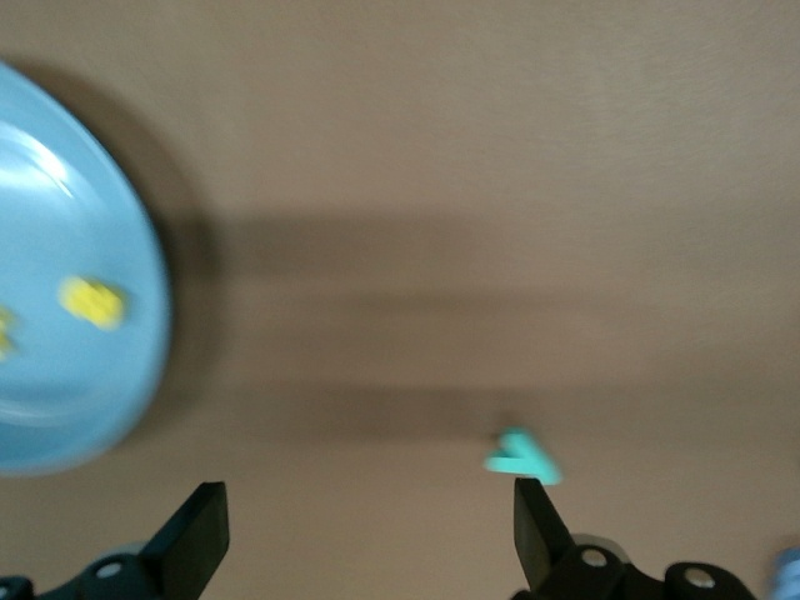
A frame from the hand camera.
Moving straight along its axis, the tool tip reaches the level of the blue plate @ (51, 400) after 8.9 centimeters.
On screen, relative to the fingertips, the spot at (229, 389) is higher.
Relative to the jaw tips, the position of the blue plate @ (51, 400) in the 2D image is higher.
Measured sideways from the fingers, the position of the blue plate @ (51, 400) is 17.5 centimeters left.
